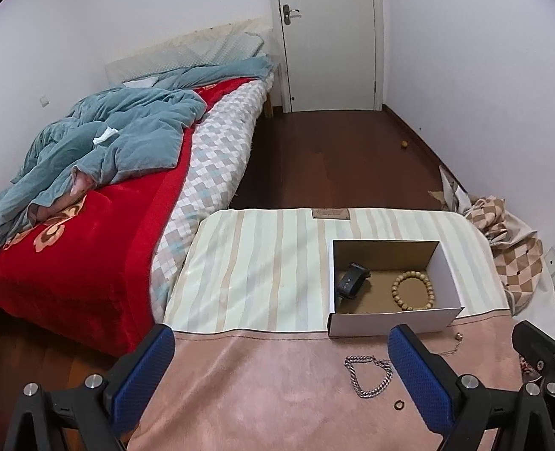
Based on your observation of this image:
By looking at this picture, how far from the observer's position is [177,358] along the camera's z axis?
0.33 metres

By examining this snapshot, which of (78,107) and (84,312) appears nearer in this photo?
(84,312)

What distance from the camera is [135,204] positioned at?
53.1 cm

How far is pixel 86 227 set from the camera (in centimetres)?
49.5

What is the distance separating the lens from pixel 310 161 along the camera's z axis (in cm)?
158.6

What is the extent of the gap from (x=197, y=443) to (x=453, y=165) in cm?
163.2

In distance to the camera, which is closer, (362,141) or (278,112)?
(362,141)

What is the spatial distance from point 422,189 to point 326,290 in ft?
3.96

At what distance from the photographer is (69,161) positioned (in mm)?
713

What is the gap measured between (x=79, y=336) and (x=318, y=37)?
248.4cm

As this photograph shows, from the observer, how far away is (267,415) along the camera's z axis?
0.861 ft

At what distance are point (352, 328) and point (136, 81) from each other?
8.046ft

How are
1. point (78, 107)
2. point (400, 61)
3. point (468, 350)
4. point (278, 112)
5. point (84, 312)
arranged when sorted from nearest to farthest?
point (468, 350) < point (84, 312) < point (78, 107) < point (400, 61) < point (278, 112)

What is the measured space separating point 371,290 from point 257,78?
1603 millimetres

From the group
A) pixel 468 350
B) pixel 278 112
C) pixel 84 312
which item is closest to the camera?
pixel 468 350

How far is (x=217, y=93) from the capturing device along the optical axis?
123.0cm

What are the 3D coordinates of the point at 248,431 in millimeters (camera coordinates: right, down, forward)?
(-38, 253, 247)

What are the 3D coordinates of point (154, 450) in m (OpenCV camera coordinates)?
(-0.165, 0.288, 0.216)

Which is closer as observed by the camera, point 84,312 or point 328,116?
point 84,312

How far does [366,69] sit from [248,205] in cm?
176.5

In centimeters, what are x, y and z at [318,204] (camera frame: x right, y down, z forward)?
(20.1, -10.5, 127.5)

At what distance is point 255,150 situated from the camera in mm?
1767

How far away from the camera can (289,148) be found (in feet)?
5.72
